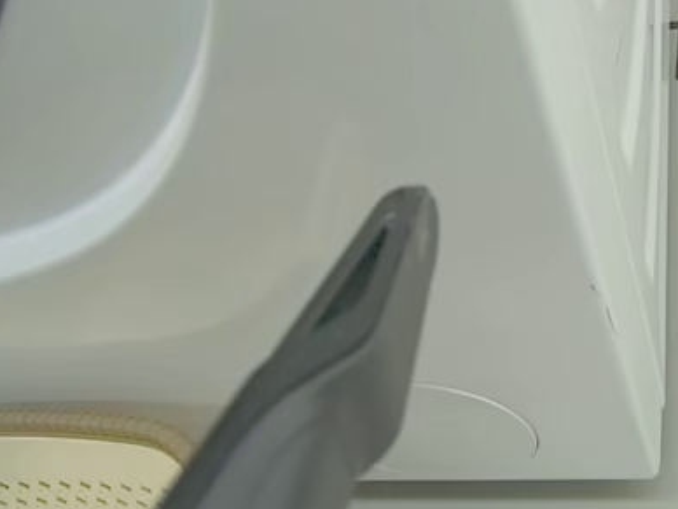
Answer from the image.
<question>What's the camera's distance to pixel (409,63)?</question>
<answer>236 mm</answer>
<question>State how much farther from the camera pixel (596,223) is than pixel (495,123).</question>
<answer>39 mm</answer>
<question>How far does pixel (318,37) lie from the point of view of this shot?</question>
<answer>237 mm</answer>
